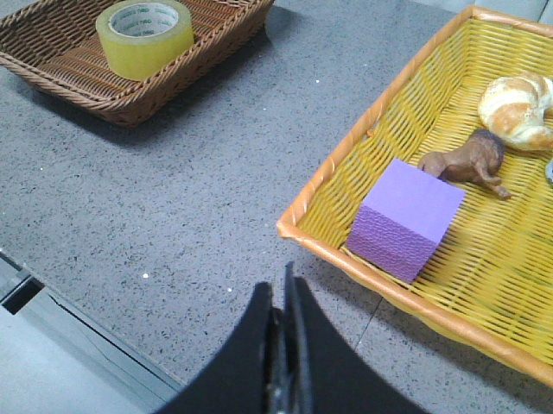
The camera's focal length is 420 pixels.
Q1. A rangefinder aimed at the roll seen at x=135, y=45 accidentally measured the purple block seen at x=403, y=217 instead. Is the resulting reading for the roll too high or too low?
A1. too low

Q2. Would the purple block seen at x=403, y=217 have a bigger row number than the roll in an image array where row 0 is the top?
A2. yes

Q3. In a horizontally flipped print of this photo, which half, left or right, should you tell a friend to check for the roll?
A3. right

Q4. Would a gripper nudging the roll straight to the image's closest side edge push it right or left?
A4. left

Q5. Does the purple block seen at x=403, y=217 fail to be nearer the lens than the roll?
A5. no

